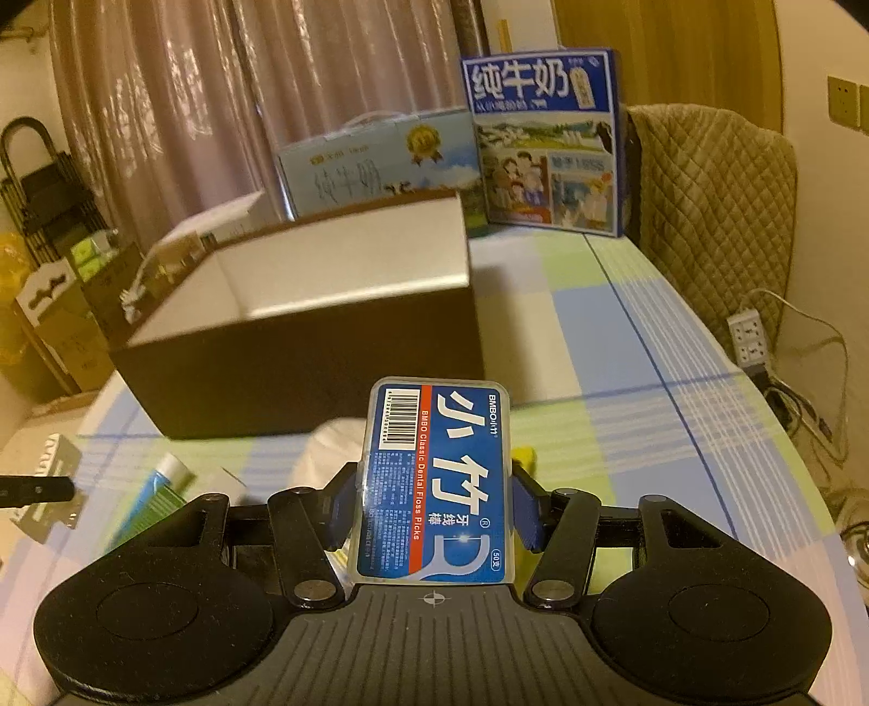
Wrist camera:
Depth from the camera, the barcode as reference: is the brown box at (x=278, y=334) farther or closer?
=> Farther
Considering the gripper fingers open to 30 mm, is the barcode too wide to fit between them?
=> No
